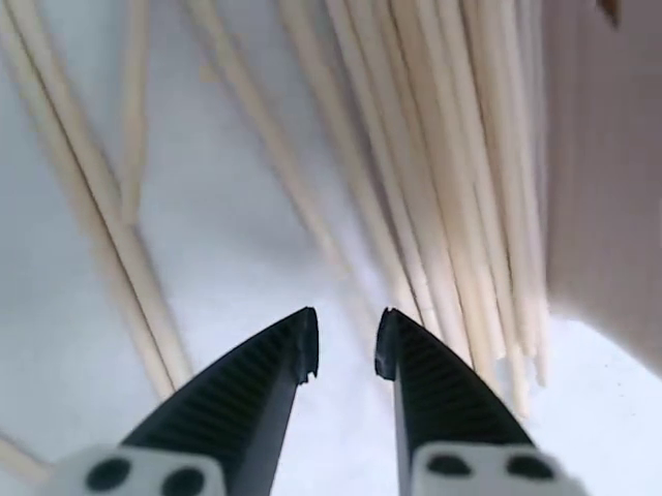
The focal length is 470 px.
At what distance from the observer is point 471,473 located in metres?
0.072

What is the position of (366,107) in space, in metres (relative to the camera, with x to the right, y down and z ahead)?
(0.007, -0.041, 0.136)

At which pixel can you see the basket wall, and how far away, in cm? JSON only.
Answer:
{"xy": [610, 155], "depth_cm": 14.7}

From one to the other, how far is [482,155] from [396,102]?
0.103 feet

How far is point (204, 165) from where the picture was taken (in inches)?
5.39

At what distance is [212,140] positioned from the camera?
135 mm

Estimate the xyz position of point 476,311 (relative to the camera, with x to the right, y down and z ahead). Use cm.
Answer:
(4.5, 2.1, 15.7)

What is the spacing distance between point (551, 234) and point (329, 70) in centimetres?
8.8

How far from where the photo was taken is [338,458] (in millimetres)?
169

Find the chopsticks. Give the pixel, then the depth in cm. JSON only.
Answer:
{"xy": [445, 207], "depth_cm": 14.7}

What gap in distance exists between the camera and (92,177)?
0.440 feet

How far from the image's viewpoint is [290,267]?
0.485ft

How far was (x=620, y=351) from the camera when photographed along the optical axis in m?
0.169

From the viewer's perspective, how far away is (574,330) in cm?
16.5

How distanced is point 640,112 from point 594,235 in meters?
0.040

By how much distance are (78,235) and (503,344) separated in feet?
0.465
